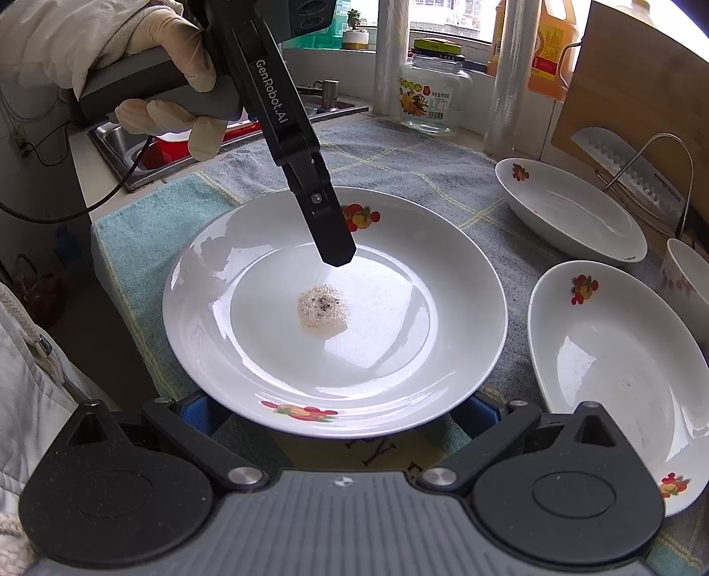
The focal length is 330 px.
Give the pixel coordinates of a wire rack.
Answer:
[691,175]

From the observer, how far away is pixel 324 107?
20.83 inches

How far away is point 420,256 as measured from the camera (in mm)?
198

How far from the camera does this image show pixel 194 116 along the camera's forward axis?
6.49 inches

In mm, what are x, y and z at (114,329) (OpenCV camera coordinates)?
(-920, 104, 1094)

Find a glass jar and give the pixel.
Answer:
(431, 98)

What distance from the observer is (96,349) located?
1.027 meters

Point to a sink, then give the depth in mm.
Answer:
[118, 140], 653 mm

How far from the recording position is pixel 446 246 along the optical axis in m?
0.189

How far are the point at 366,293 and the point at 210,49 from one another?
172 mm

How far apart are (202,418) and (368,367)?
0.078 m

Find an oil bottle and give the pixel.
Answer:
(550, 53)

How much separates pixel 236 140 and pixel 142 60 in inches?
10.60

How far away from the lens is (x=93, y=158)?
442 millimetres

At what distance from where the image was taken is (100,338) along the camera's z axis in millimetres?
1062

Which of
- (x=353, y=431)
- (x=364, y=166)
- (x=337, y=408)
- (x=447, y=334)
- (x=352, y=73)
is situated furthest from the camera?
(x=352, y=73)

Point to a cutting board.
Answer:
(638,102)

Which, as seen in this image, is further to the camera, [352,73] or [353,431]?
[352,73]

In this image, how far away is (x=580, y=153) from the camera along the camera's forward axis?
31.2cm

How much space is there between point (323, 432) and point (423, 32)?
78.8 centimetres

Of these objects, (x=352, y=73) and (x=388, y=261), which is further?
(x=352, y=73)

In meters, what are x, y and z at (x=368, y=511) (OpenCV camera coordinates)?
(0.004, 0.035, 0.047)

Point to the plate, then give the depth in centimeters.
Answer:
(376, 320), 17.0 centimeters
